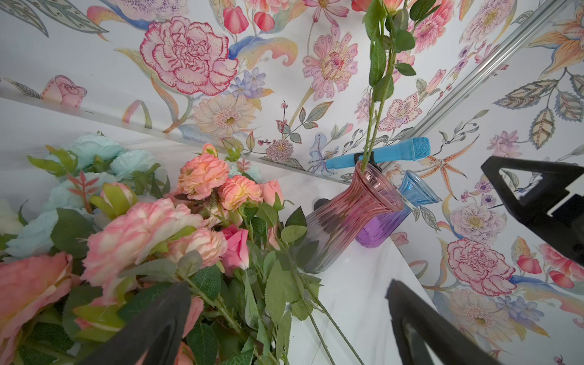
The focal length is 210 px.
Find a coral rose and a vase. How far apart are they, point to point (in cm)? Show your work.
Coral rose: at (205, 171), depth ≈ 26.8 cm
Vase: at (372, 198), depth ≈ 30.4 cm
Difference in the image plane ≈ 23.5 cm
Depth difference = 30.4 - 26.8 = 3.6 cm
Straight-line distance = √(difference in the image plane² + depth difference²) = √(23.5² + 3.6²) = 23.8 cm
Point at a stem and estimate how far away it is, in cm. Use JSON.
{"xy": [311, 90], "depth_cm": 51.2}
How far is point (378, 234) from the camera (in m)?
0.572
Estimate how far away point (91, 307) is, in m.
0.131
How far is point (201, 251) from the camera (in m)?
0.192
